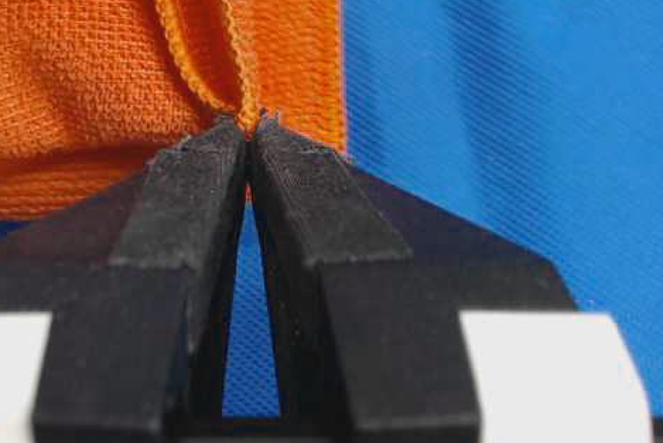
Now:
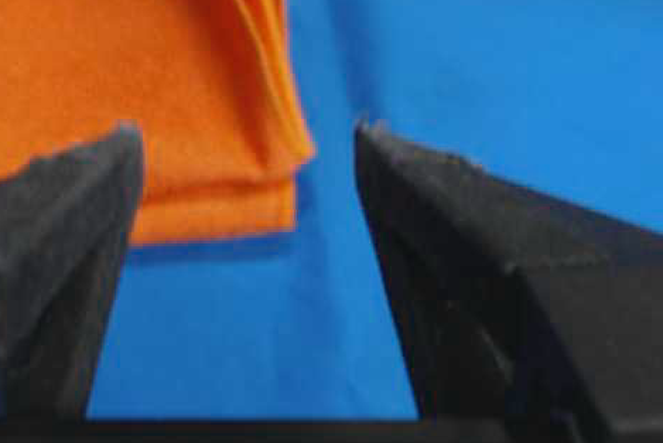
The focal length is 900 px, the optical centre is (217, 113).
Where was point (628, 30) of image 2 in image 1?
out of view
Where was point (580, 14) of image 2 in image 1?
out of view
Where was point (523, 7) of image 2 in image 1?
out of view
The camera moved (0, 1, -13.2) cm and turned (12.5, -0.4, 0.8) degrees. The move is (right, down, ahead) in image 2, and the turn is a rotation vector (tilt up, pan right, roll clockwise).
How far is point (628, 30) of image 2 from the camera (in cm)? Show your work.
Match in image 1: out of view, so can't triangulate
Estimated depth ≈ 32.8 cm
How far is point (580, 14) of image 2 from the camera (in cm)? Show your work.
Match in image 1: out of view, so can't triangulate
Estimated depth ≈ 33.0 cm
